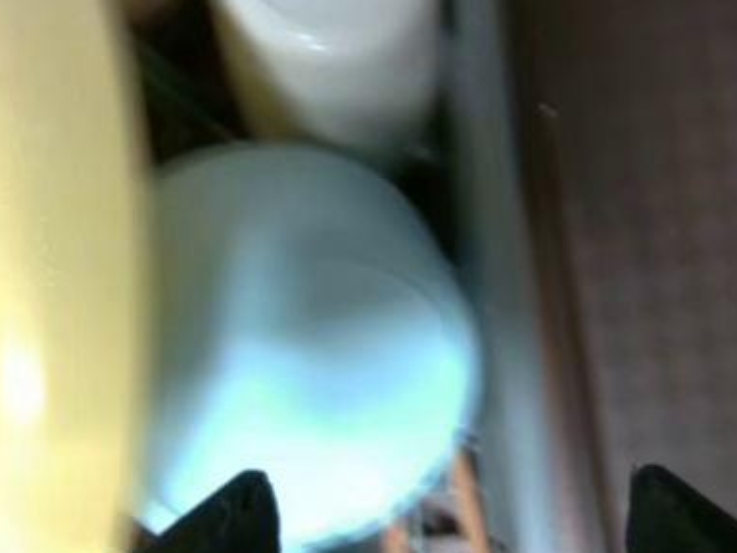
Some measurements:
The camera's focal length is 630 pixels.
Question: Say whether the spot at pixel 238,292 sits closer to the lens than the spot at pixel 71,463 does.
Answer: no

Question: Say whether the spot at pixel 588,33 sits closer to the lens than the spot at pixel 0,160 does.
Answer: no

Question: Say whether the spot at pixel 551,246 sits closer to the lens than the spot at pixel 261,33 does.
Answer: no

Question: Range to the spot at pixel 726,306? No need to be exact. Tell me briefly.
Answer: I'd estimate 0.23 metres.

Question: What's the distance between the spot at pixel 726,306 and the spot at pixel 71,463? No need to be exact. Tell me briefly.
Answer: Estimated: 0.23 metres.

